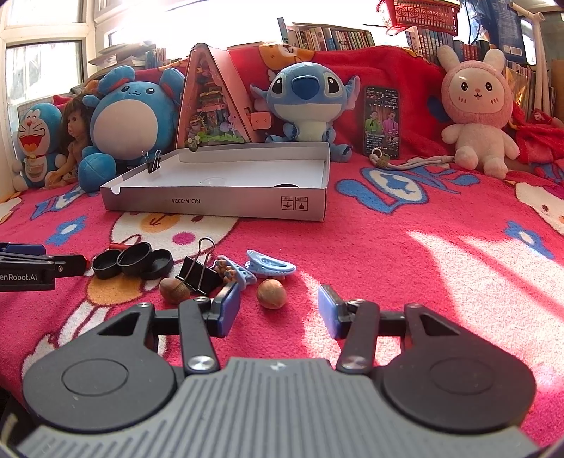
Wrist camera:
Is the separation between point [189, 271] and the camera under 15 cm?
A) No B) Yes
A
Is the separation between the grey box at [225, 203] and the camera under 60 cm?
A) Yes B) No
A
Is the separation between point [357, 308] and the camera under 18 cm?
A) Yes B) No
A
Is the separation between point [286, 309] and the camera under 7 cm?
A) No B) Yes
A
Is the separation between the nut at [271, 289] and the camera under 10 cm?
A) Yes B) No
B
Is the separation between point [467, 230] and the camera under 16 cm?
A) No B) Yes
A
